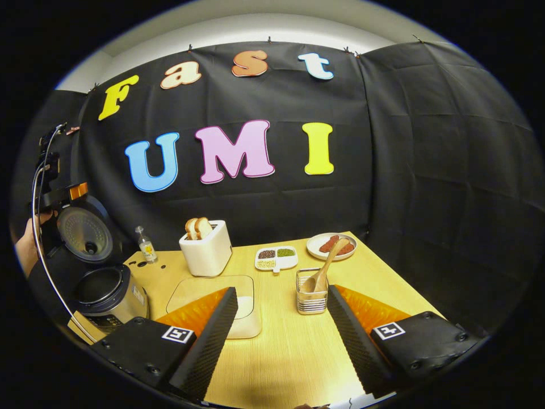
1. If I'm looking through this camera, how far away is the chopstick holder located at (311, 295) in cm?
35.2 cm.
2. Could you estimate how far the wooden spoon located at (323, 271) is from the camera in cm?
38.1 cm.
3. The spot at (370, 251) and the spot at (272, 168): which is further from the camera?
The spot at (272, 168).
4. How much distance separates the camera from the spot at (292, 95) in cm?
79.9 cm.
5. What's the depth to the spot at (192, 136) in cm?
75.4 cm.
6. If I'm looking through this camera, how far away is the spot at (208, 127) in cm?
74.8 cm.
